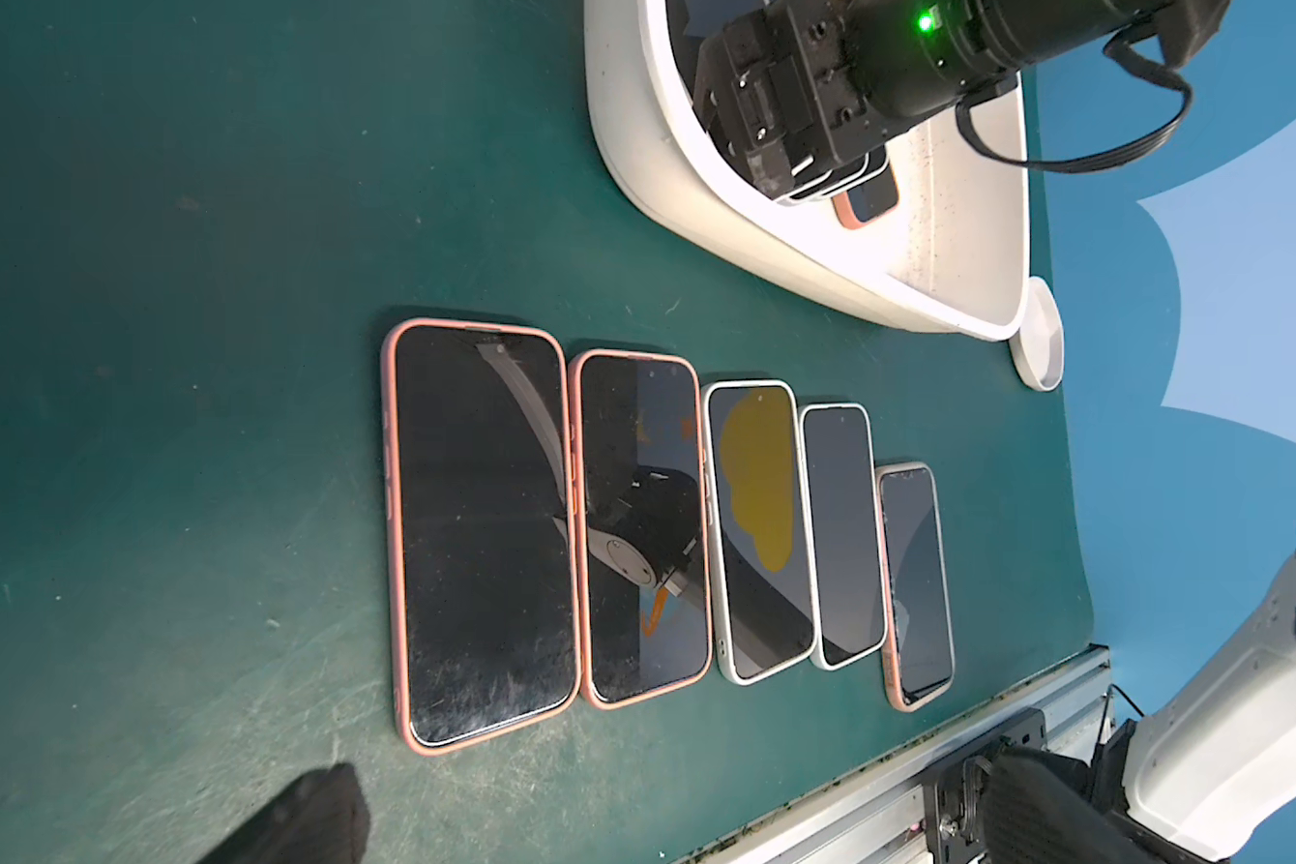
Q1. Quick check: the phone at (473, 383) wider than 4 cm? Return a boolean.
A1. true

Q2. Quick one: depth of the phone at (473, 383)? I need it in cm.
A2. about 25.4 cm

